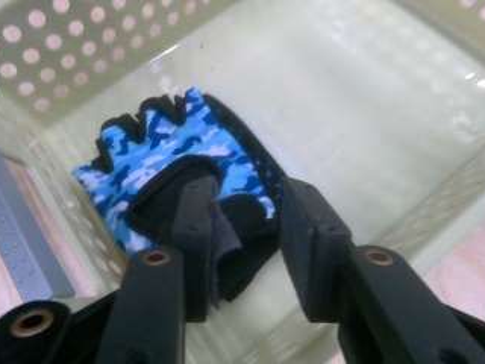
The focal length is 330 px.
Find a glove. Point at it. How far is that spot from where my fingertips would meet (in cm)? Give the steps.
Where the fingertips would meet: at (242, 201), depth ≈ 11.2 cm
Glove: at (170, 149), depth ≈ 19.2 cm
Forward = object depth − fingertip depth = 19.2 − 11.2 = 8.0 cm
Right of the fingertips ≈ -3.5 cm
Down from the fingertips ≈ -2.5 cm
Total distance = √(forward² + right² + down²) = √(8.0² + (-3.5)² + (-2.5)²) = 9.1 cm
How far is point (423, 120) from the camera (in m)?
0.206
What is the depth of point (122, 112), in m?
0.231
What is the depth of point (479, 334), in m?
0.057
